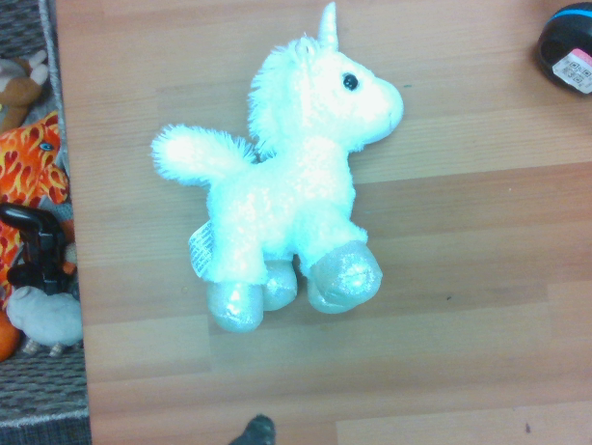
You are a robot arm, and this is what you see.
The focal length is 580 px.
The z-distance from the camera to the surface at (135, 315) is 0.437 m.
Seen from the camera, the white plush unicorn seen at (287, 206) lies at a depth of 0.370 m.
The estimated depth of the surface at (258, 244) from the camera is 0.365 m.
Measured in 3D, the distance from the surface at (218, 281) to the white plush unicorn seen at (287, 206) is 0.064 m.
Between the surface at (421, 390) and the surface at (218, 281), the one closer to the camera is the surface at (218, 281).
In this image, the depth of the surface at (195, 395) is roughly 0.434 m.
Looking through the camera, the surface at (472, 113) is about 0.436 m away.
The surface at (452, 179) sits 0.435 m from the camera.
